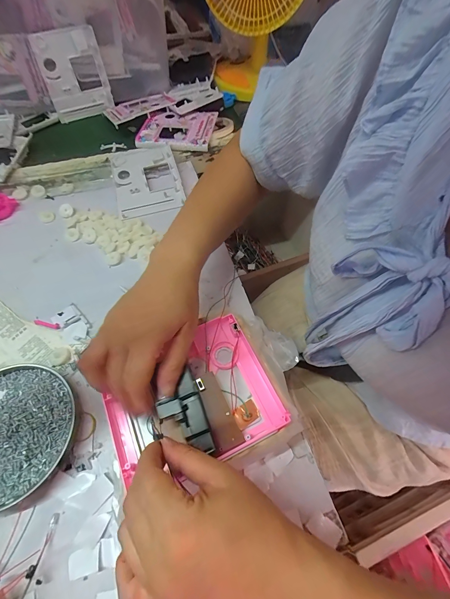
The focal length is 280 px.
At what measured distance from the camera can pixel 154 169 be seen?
1.700 ft

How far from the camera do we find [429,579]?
1.413 ft

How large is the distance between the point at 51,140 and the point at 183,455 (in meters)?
0.707

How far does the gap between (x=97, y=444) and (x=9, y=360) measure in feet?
0.521

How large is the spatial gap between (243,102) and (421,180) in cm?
62.0

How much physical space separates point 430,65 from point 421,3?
0.034 metres

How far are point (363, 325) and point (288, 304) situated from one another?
20.8cm

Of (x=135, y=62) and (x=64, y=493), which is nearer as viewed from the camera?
(x=64, y=493)

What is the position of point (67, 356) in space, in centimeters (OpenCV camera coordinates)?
(-19.6, 7.1, 34.4)

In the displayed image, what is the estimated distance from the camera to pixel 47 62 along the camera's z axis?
21.01 inches

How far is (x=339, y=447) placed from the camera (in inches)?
13.86

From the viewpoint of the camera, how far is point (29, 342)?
355mm

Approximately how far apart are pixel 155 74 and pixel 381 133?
65.8 cm

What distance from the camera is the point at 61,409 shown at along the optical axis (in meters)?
0.306

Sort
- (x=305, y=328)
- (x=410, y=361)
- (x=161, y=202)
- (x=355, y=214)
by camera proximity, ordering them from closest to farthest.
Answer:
(x=410, y=361)
(x=355, y=214)
(x=305, y=328)
(x=161, y=202)

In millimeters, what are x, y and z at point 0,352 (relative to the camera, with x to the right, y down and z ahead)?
(-281, 66, 348)

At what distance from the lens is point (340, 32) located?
21.9 cm

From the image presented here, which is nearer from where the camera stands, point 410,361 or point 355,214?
point 410,361

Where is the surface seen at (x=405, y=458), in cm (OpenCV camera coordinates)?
(22.8, 20.1, 35.2)

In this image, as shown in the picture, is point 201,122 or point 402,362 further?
point 201,122

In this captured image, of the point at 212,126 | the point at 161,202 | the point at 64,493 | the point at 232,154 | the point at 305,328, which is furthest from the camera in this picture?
the point at 212,126

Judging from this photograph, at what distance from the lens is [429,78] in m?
0.178

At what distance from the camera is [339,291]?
0.287m
